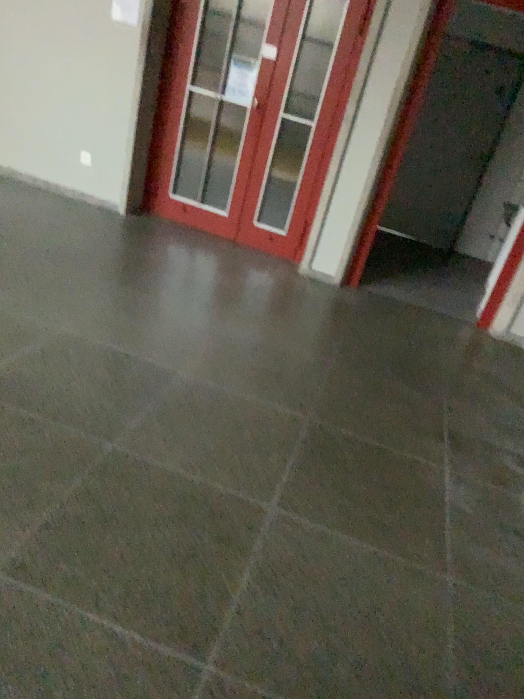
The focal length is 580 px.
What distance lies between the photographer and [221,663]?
1.59 metres

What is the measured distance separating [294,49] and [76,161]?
1.98 m

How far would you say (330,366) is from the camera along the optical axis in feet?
11.0

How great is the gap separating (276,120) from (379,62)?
3.02ft

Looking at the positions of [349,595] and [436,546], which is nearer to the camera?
[349,595]

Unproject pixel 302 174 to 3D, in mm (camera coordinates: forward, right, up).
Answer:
(4594, 333, 1329)

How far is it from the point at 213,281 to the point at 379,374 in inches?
54.3

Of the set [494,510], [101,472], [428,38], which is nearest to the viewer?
[101,472]

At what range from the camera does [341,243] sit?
4.46m

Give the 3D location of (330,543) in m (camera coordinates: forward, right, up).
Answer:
(2.08, 0.25, -0.73)

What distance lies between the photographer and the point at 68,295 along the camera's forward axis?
3361 millimetres

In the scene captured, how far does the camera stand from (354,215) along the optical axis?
14.3 ft

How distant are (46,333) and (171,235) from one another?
2037 millimetres

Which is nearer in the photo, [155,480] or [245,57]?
[155,480]

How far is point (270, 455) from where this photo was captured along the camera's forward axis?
96.8 inches

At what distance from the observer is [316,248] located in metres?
4.65

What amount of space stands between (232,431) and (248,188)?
9.03ft

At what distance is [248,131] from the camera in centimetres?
459

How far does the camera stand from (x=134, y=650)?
1.56 meters

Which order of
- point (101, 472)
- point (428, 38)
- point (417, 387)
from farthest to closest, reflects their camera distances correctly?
point (428, 38) > point (417, 387) > point (101, 472)

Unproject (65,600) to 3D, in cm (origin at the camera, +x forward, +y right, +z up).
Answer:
(163, -55, -73)

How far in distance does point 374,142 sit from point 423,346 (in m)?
1.50

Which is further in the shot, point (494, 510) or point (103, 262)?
point (103, 262)
